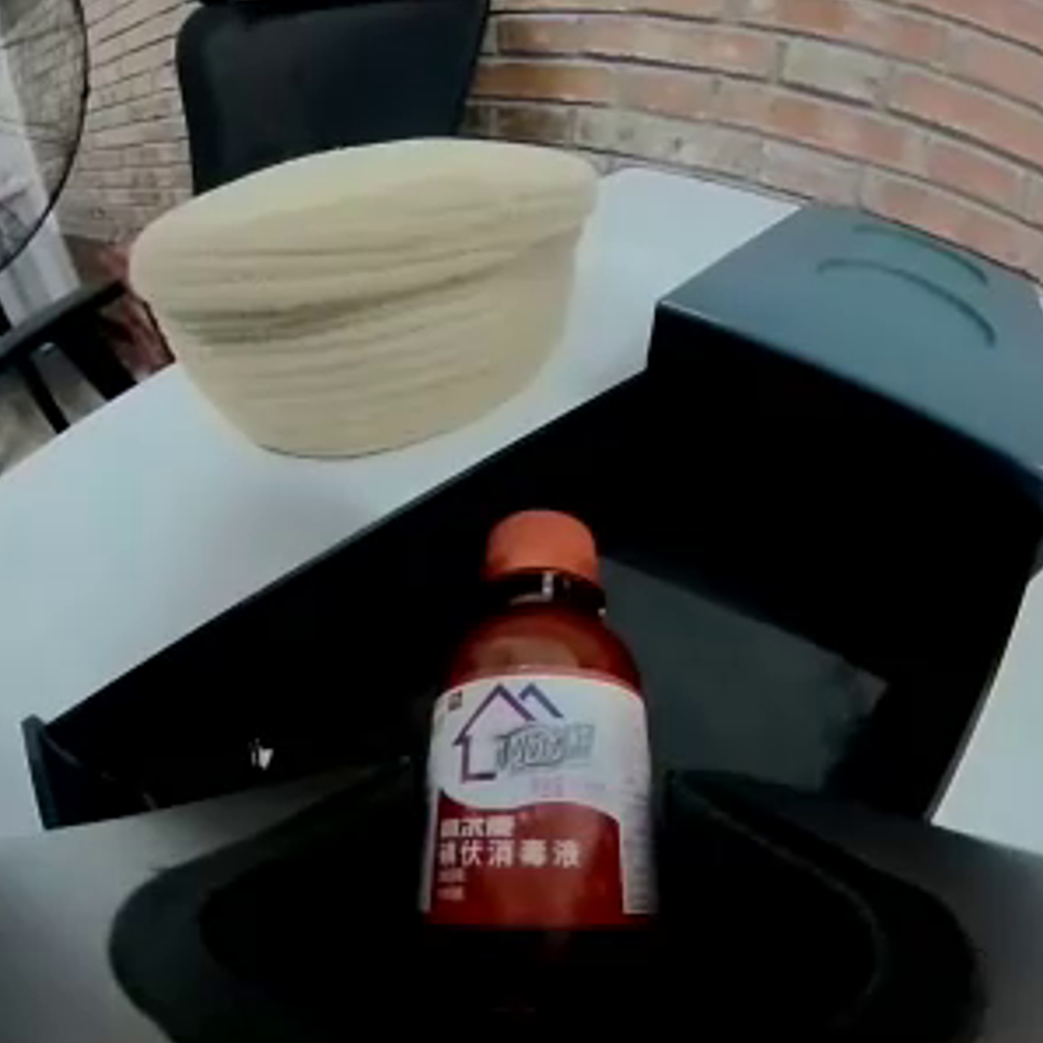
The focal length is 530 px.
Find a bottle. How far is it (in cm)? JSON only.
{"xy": [540, 757], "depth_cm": 9.2}
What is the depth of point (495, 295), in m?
0.20
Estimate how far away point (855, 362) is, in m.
0.15
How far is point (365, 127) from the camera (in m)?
0.58
